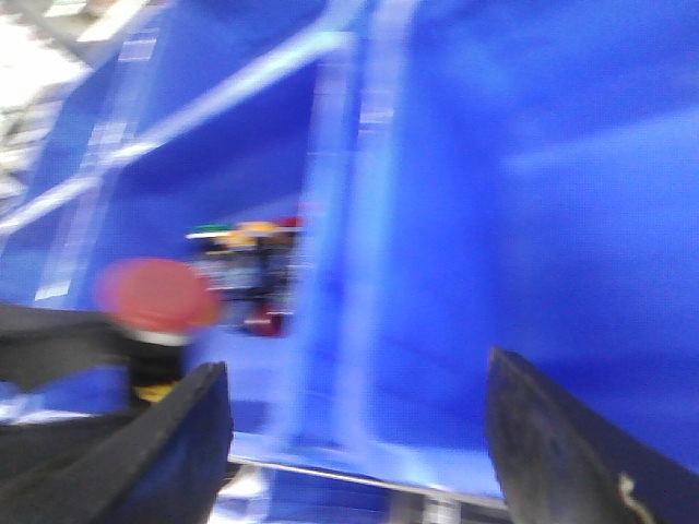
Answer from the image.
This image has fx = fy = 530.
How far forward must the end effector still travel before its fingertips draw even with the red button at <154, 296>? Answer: 3.1 inches
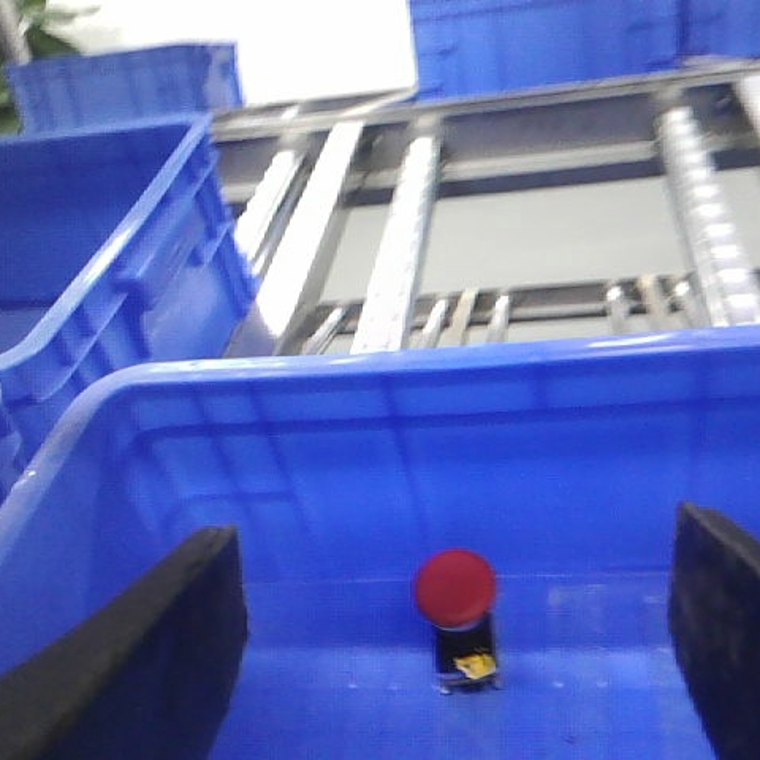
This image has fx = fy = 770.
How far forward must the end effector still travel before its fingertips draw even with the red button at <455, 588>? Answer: 7.4 inches
